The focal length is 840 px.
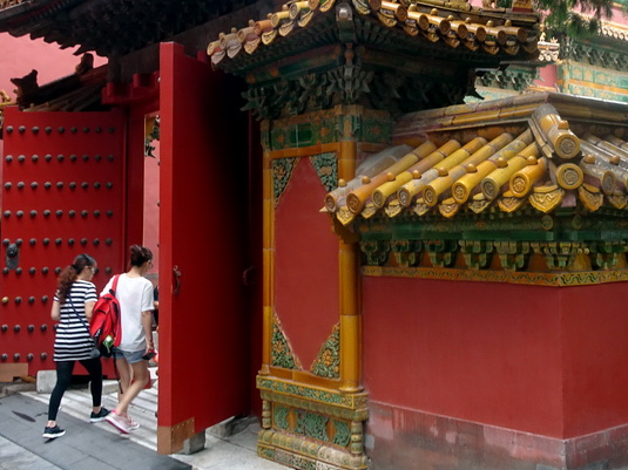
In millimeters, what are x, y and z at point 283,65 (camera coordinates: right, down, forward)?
(-204, -1148, 5592)

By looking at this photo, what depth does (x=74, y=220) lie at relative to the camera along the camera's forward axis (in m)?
9.09

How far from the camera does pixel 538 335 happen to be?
14.4 feet

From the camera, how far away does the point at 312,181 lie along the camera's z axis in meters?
5.64

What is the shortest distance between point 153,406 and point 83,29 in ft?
12.7

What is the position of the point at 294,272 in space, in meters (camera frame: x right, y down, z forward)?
(-0.13, 0.25, 5.86)

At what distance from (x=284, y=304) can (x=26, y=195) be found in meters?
4.29

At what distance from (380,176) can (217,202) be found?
5.87ft

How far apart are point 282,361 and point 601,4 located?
4243 millimetres

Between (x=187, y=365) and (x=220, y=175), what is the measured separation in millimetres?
1399

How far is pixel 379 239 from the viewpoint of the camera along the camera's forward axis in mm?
5287

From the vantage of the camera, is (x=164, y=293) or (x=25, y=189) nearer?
(x=164, y=293)

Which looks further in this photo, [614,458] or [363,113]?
[363,113]

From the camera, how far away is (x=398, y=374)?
17.2 feet

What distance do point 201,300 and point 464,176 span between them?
2658mm

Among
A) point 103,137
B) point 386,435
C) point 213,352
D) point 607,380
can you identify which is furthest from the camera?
point 103,137

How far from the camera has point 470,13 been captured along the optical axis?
5391mm

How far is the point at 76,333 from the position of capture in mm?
7227

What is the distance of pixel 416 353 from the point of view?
5.12 metres

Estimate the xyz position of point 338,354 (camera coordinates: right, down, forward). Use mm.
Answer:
(166, 768, 5508)

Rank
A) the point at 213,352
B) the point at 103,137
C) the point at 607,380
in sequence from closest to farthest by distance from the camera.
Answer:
the point at 607,380 < the point at 213,352 < the point at 103,137

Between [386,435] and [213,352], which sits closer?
[386,435]

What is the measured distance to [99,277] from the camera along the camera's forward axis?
354 inches
